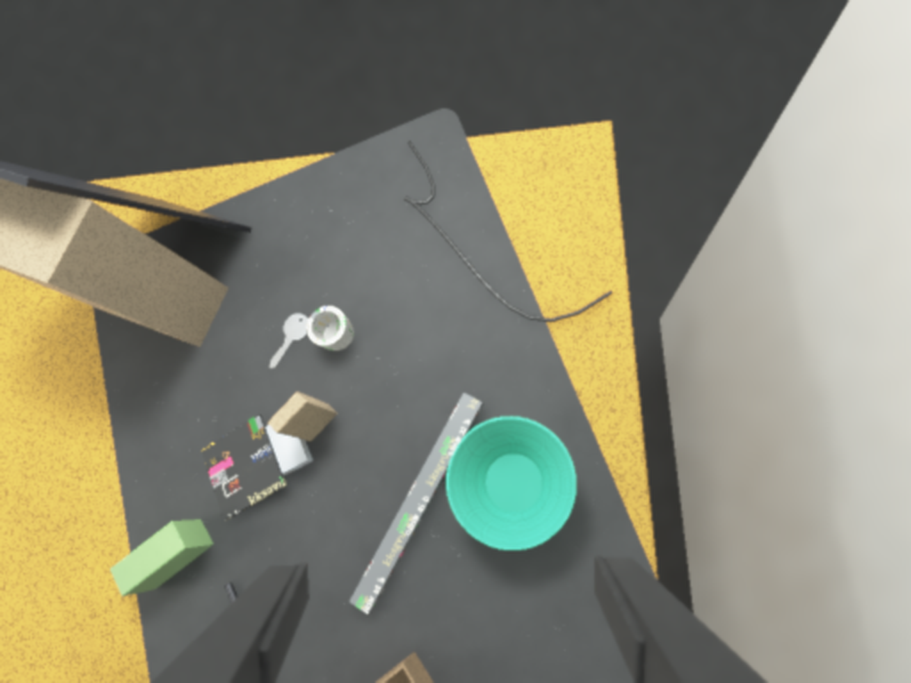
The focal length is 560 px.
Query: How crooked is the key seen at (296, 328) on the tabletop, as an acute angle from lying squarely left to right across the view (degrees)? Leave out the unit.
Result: 50
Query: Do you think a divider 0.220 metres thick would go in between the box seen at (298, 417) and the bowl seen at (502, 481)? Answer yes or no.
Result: No
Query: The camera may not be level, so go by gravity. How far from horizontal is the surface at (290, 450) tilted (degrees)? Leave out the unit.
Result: 1
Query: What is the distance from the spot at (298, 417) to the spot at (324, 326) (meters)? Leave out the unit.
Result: 0.107
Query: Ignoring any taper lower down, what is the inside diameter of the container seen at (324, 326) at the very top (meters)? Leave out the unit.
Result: 0.029
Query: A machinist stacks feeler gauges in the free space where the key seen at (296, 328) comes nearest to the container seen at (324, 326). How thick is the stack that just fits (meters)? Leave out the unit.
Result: 0.013
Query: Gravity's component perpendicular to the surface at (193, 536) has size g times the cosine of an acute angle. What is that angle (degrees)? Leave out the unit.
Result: 90
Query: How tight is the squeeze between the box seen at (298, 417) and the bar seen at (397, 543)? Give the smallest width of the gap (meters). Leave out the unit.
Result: 0.097
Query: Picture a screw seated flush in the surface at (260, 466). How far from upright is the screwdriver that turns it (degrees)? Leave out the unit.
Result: 12
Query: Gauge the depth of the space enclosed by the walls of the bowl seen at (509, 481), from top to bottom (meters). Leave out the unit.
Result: 0.043
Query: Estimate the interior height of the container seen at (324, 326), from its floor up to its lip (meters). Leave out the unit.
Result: 0.026
